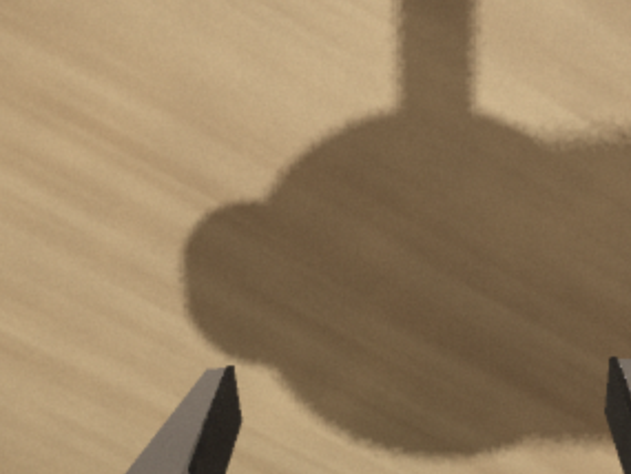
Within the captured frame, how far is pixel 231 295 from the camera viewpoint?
16.5cm

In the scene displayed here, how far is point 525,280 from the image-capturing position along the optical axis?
0.491ft

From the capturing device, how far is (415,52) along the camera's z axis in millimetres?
136

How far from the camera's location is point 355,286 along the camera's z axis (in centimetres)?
15.8

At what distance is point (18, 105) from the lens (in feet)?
0.51

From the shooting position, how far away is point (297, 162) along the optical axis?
0.15 meters

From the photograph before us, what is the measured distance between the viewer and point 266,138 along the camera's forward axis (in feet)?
0.49
